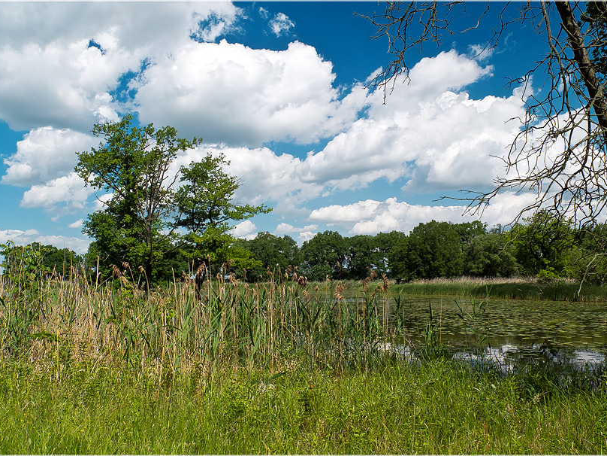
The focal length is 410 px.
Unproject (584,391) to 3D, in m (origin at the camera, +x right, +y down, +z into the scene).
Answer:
(3.06, 1.79, 4.67)

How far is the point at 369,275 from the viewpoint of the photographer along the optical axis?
598cm

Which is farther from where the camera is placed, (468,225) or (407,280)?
(468,225)

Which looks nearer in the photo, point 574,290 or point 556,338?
point 556,338

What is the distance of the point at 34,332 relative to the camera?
5.30 meters

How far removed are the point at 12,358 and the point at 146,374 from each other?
1849 millimetres

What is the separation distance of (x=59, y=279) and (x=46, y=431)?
13.6 ft

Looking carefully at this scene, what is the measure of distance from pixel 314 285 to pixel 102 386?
382cm

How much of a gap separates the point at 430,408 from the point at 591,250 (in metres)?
2.19

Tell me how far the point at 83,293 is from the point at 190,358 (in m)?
2.24

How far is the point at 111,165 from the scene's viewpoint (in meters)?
23.3

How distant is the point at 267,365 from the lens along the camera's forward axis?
5.56m

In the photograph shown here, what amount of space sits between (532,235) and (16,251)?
21.3 feet

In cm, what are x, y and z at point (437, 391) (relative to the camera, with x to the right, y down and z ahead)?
(144, 176, 451)

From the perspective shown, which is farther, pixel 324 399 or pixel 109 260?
pixel 109 260

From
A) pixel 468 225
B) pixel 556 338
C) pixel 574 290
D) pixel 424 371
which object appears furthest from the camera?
pixel 468 225

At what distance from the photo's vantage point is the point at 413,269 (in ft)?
165

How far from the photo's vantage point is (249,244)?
239ft

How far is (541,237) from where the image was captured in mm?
4324

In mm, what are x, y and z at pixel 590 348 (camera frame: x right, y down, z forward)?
(6038, 2549, 9016)

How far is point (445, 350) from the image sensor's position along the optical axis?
24.3 feet

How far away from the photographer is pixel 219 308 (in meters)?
5.84

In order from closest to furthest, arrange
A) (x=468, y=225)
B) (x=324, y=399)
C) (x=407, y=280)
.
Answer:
(x=324, y=399)
(x=407, y=280)
(x=468, y=225)
